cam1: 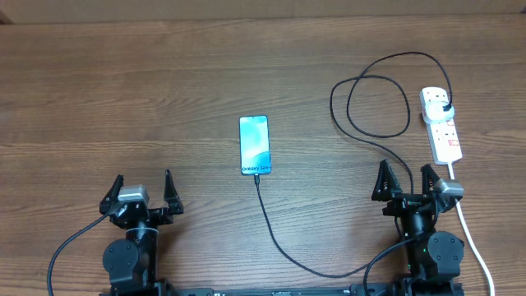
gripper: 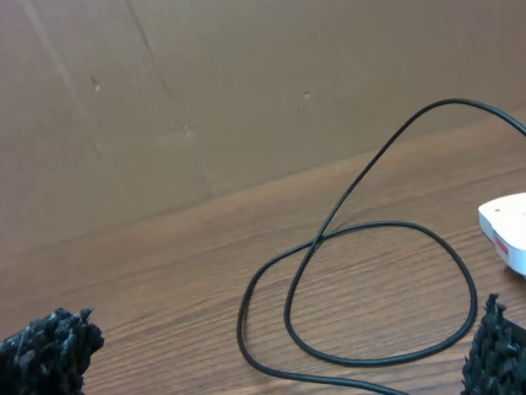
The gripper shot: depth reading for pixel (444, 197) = 43.5 cm.
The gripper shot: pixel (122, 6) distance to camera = 54.3 cm.
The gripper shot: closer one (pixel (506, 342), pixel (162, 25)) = Pixel (506, 342).
